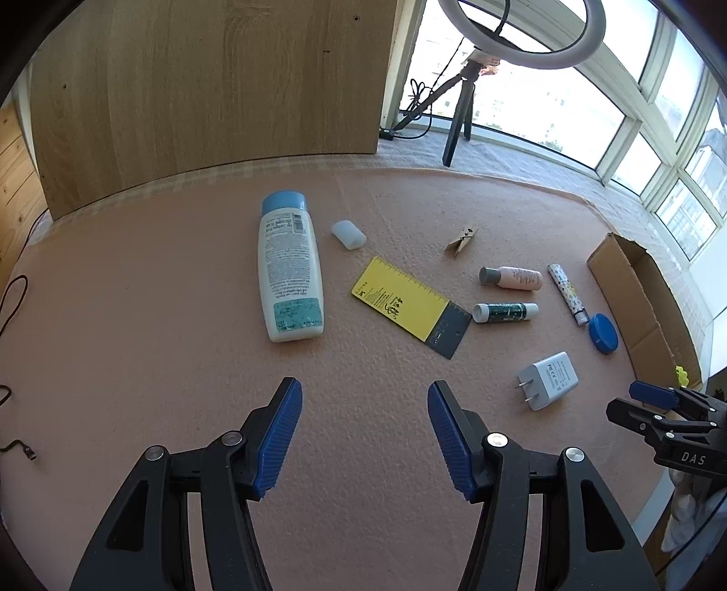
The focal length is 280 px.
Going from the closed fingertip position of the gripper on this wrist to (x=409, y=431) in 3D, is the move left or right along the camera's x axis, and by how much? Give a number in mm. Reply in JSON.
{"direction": "right", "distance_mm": 29}

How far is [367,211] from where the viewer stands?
28.0 centimetres

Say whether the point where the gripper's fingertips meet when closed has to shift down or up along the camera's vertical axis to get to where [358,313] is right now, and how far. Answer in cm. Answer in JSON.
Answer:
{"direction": "up", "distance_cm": 3.2}

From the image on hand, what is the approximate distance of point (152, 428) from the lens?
0.443ft

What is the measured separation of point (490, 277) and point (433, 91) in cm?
35.9

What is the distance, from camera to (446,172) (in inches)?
14.15

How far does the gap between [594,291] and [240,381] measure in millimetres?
421

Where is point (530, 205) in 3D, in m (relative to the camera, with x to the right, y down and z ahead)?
(0.263, -0.166, 0.368)

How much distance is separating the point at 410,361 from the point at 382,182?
22.7 centimetres

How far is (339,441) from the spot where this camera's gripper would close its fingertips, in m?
0.06

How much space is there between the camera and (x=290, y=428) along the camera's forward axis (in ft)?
0.32

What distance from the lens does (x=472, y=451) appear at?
7.0 cm

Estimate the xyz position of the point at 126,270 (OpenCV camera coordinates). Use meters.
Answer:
(-0.230, -0.038, 0.195)

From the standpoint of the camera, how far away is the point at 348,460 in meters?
0.15

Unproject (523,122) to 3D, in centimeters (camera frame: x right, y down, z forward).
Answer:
(41.1, -48.8, 51.7)

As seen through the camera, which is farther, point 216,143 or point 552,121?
point 552,121

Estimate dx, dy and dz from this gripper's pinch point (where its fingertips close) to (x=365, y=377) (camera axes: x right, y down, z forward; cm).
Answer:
(0.1, 1.1, 5.4)

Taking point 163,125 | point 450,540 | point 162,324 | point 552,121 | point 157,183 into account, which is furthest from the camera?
point 552,121

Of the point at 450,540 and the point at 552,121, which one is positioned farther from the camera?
the point at 552,121

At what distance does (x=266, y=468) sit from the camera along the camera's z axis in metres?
0.07

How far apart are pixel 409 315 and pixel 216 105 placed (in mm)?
340

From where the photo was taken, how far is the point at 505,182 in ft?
1.30

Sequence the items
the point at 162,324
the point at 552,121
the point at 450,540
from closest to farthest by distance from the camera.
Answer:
1. the point at 450,540
2. the point at 162,324
3. the point at 552,121

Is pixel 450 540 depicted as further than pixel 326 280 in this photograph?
No

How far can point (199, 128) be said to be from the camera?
0.25 metres

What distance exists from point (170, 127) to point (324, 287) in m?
0.31

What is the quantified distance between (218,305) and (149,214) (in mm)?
181
